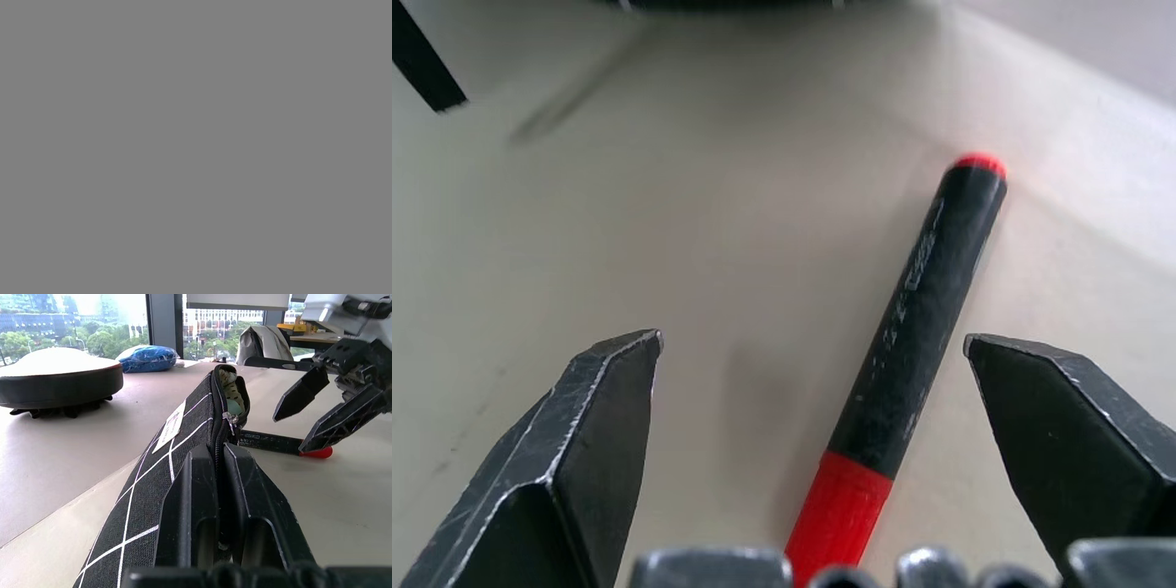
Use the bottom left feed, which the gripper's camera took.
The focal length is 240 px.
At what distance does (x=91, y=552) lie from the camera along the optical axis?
0.123 meters

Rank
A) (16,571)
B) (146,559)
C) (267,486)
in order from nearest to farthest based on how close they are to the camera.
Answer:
1. (267,486)
2. (146,559)
3. (16,571)

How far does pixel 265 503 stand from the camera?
0.209 feet

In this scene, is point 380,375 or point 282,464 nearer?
point 380,375

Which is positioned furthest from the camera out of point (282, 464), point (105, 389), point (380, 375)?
point (105, 389)

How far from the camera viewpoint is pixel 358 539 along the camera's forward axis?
6.80 inches

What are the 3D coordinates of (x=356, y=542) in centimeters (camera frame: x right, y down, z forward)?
(11.6, 7.2, 17.1)

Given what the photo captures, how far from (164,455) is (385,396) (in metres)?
0.181

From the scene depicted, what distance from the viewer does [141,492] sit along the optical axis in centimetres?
12.7

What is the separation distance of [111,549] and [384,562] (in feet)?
0.571

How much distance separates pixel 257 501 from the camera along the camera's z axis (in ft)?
0.210

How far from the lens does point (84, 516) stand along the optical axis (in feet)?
0.641

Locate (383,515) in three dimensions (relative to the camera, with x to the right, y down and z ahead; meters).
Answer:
(0.153, 0.060, 0.193)

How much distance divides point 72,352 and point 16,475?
0.269 m

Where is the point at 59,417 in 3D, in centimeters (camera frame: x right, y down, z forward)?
(-21.1, -3.9, 37.4)

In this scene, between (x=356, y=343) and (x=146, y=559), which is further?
(x=356, y=343)

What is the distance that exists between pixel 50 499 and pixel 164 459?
0.141m

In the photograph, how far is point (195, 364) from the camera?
2.402 feet

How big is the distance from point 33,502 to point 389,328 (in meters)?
0.327

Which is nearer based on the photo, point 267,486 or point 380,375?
point 267,486

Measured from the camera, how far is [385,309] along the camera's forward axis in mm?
180

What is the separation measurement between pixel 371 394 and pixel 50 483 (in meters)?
0.292

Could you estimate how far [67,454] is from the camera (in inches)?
10.90
